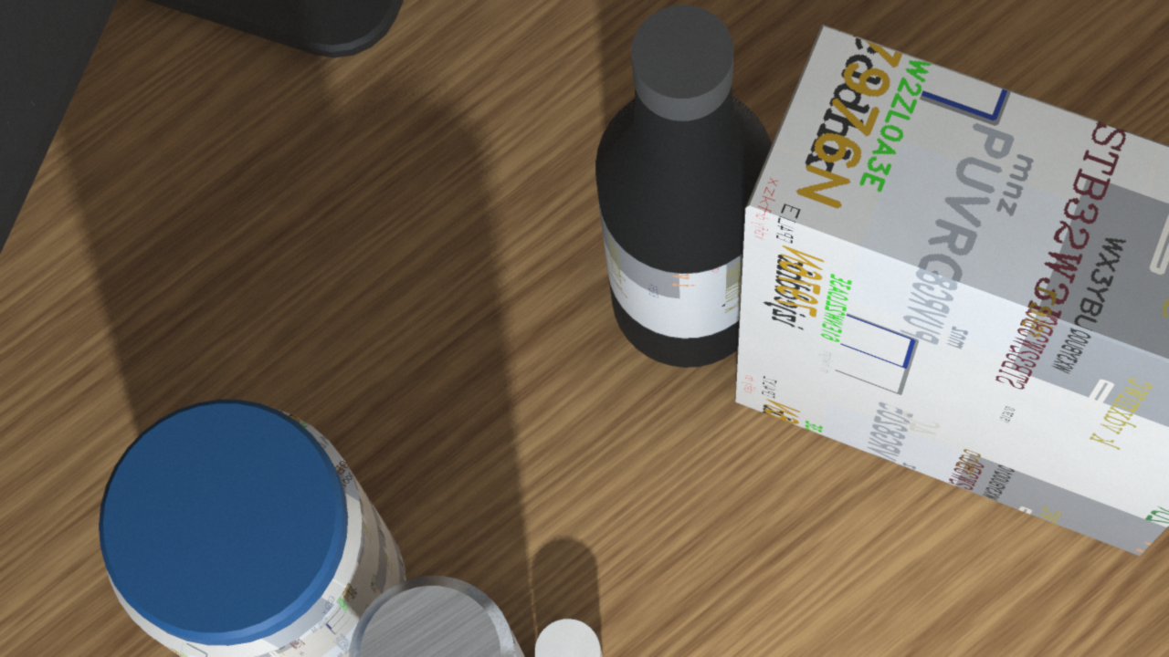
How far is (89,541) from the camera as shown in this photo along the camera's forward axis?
859 millimetres

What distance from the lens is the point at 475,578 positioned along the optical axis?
0.847m

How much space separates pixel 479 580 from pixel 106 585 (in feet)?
0.470

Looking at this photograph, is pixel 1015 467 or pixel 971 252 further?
pixel 1015 467

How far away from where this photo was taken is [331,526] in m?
0.709

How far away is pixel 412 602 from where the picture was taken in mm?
709

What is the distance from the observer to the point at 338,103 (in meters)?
0.907

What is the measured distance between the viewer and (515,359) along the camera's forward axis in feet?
2.859

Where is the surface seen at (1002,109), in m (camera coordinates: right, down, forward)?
(0.123, -0.064, 0.658)

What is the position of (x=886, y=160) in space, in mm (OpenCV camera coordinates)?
(89, -49, 655)

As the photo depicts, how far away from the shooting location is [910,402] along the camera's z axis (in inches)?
30.32

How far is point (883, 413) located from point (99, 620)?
30.7 cm

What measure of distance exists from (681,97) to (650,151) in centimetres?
5.0

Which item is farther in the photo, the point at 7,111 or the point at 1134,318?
the point at 7,111

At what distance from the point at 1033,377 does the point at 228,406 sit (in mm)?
256

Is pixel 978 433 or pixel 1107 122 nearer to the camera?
pixel 978 433

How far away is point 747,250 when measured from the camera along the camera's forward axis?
68.9 centimetres
